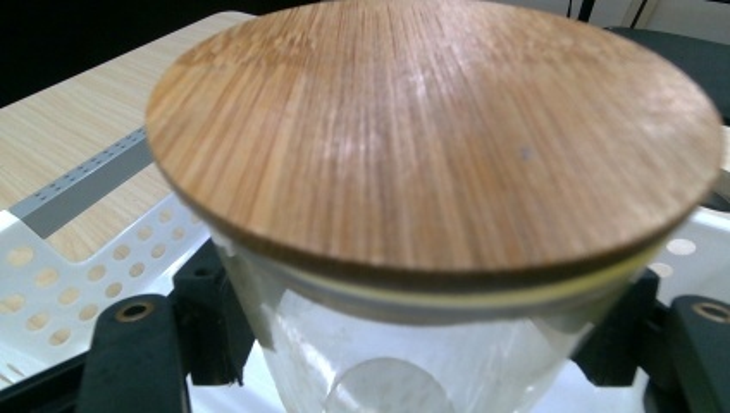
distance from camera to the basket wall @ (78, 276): 6.8 inches
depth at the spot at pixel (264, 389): 6.7 inches
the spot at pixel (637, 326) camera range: 2.7 inches
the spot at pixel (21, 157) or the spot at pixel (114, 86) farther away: The spot at pixel (114, 86)
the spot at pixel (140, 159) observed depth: 7.2 inches
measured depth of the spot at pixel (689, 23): 42.1 inches
